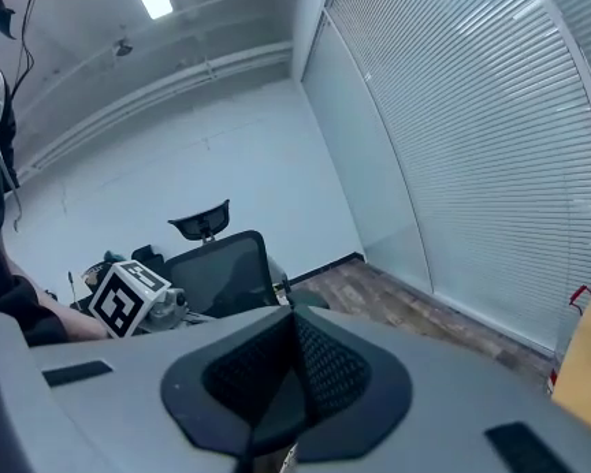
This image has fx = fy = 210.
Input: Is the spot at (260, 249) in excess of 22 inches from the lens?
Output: yes
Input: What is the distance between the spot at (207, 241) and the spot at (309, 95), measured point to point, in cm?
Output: 210.2
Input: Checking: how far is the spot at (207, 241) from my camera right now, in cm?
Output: 107.7
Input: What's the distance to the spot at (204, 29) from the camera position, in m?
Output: 1.581
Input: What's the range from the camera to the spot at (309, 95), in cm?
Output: 211.5
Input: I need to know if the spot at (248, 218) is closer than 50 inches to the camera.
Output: no
